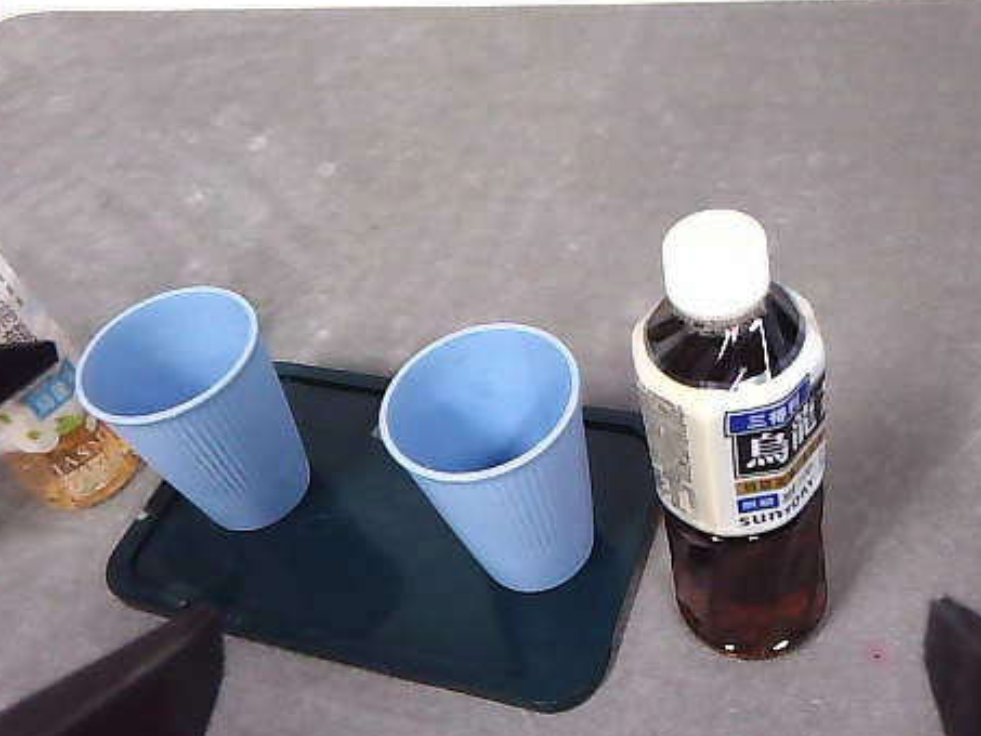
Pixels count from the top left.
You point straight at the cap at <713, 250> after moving 4.0cm right and 1.0cm up.
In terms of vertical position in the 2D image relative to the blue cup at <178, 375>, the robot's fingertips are further down.
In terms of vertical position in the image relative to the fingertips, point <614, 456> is further up.
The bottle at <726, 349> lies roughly 18.1cm from the fingertips.
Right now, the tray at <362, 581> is 36.8cm from the gripper tips.
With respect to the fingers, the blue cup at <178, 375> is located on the left.
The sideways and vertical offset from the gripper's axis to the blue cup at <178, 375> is 19.6cm left and 9.2cm down.
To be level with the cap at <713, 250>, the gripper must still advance 17.5cm.
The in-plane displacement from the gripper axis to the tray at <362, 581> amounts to 10.2cm left and 18.0cm down.
